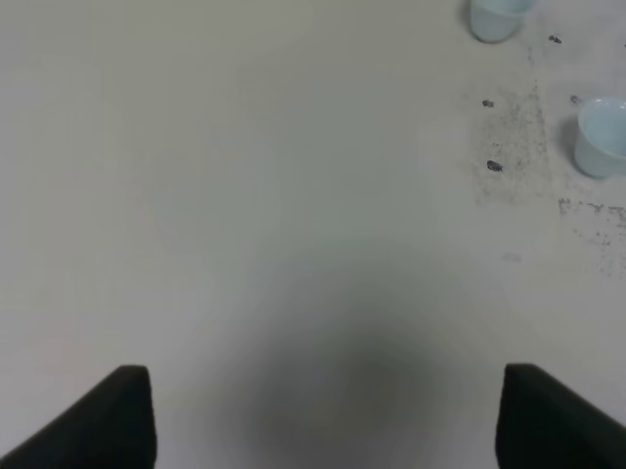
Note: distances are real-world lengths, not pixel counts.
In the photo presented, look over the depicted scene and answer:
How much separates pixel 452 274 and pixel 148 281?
18.0 cm

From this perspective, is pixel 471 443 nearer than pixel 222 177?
Yes

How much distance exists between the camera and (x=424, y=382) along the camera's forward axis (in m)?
0.322

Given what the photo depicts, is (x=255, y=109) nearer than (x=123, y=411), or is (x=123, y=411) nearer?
(x=123, y=411)

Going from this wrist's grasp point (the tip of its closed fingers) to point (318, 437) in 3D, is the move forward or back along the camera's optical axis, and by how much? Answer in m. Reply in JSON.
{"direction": "forward", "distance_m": 0.179}

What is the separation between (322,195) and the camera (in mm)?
385

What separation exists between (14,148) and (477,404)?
0.366 meters

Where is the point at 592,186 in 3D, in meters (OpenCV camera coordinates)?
(0.186, -0.035, 0.408)

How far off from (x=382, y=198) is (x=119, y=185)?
0.168 meters

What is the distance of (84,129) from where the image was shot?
0.398 m

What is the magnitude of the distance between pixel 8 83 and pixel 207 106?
13.7 centimetres

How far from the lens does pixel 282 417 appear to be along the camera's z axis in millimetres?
306

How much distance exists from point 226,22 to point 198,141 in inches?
4.67

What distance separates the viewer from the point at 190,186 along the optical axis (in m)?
0.381

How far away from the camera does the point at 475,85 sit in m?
0.450

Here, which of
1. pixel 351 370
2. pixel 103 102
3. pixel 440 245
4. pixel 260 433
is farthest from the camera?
pixel 103 102

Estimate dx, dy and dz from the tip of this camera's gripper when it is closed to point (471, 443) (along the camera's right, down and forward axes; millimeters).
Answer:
(26, 9, -11)

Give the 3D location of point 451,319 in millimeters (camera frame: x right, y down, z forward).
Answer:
(77, 47, 344)

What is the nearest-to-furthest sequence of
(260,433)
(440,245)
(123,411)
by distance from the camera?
(123,411), (260,433), (440,245)

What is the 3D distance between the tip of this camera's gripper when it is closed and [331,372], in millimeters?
202

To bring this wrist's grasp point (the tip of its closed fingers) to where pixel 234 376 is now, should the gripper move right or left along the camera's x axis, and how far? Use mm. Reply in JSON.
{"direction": "left", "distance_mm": 48}

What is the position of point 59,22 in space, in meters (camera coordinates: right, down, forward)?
(-0.193, -0.161, 0.446)

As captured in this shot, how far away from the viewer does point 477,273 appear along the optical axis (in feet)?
1.191

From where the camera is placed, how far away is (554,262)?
0.371 metres

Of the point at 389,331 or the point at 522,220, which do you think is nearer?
the point at 389,331

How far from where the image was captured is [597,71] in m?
0.469

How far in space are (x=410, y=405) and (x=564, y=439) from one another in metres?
0.229
